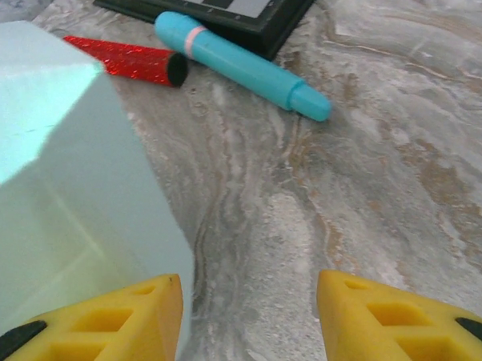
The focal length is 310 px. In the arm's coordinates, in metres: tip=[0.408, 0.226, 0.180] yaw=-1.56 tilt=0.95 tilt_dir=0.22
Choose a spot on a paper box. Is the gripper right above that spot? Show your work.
Paper box: pixel (45, 110)
Where the gripper would land: (310, 311)
Error right in the picture: about -0.050 m
Error up in the picture: about 0.048 m
Picture right, in the arm's axes = (cos(yaw), sin(yaw)) = (cos(-1.56), sin(-1.56)) = (0.011, -1.000)
Picture up, in the arm's axes = (-sin(yaw), cos(yaw)) = (1.000, 0.011)
Move = error right * picture right + error up * picture up = -0.050 * (0.011, -1.000) + 0.048 * (1.000, 0.011) = (0.047, 0.051) m
New position = tip + move = (0.408, 0.226) + (0.047, 0.051) = (0.455, 0.277) m
Distance to move = sqrt(0.047^2 + 0.051^2) = 0.069 m
Lined up (within 0.02 m)? 0.069 >= 0.02, so no
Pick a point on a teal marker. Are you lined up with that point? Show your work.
Teal marker: pixel (178, 30)
Where the gripper would land: (310, 311)
Error right in the picture: about -0.108 m
Error up in the picture: about 0.284 m
Picture right, in the arm's axes = (cos(yaw), sin(yaw)) = (cos(-1.56), sin(-1.56)) = (0.011, -1.000)
Picture up, in the arm's axes = (-sin(yaw), cos(yaw)) = (1.000, 0.011)
Move = error right * picture right + error up * picture up = -0.108 * (0.011, -1.000) + 0.284 * (1.000, 0.011) = (0.283, 0.111) m
New position = tip + move = (0.408, 0.226) + (0.283, 0.111) = (0.691, 0.337) m
Distance to move = sqrt(0.283^2 + 0.111^2) = 0.304 m
Lined up (within 0.02 m)? 0.304 >= 0.02, so no
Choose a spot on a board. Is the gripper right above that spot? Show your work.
Board: pixel (255, 12)
Where the gripper would land: (310, 311)
Error right in the picture: about -0.019 m
Error up in the picture: about 0.277 m
Picture right, in the arm's axes = (cos(yaw), sin(yaw)) = (cos(-1.56), sin(-1.56)) = (0.011, -1.000)
Picture up, in the arm's axes = (-sin(yaw), cos(yaw)) = (1.000, 0.011)
Move = error right * picture right + error up * picture up = -0.019 * (0.011, -1.000) + 0.277 * (1.000, 0.011) = (0.277, 0.022) m
New position = tip + move = (0.408, 0.226) + (0.277, 0.022) = (0.685, 0.248) m
Distance to move = sqrt(0.277^2 + 0.022^2) = 0.278 m
Lined up (within 0.02 m)? 0.278 >= 0.02, so no
